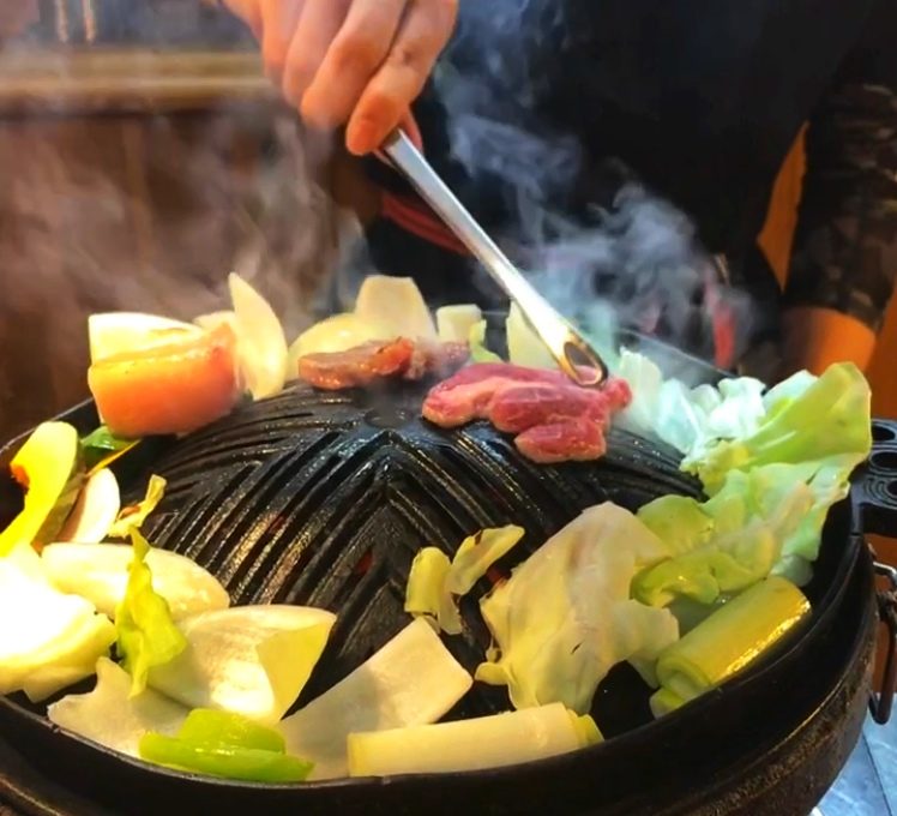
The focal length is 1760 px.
How far is the metal tongs from me, looking through this camera (meters)? Reply in plain English. Answer: The camera is 0.677 m from the metal tongs.
What's the front-to-back distance from the white vegetable slice near (470, 742) to the pink raw meat slice near (531, 408), relative to the camera (meters)? Reply in plain English. Answer: I'd say 0.099 m.
What's the z-distance of the green cabbage piece near (762, 489) from the camera (meters)? Reply in plain English. Answer: 0.637 m or so.
Next, the distance between the cast iron grill near (369, 510) and the pink raw meat slice near (531, 408). Measure in meters. Reply in plain English. Answer: 0.073 m or so.
Please tell me the depth of the cast iron grill near (369, 510) as seen from the camera. Measure in meters. Reply in plain English. Answer: The camera is 0.602 m from the cast iron grill near (369, 510).
Along the viewing direction, how far away is the spot at (200, 655) (meters)? Reply in plain English. Answer: Maybe 0.564 m.
What depth would a depth sensor at the camera report for the spot at (245, 599) (meters)? Reply in plain English. Answer: The depth is 0.593 m.
